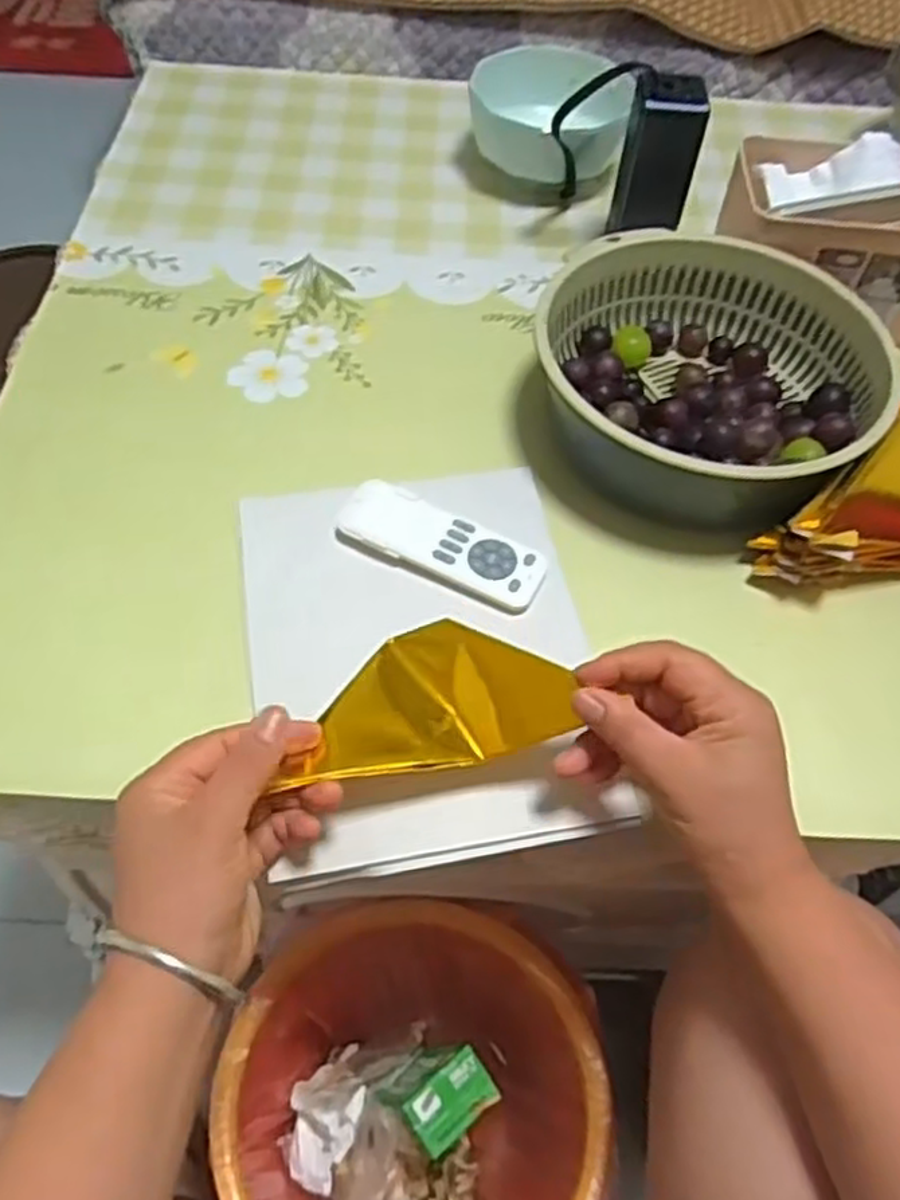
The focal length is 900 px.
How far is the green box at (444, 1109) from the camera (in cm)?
61.8
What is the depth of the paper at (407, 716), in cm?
45.4
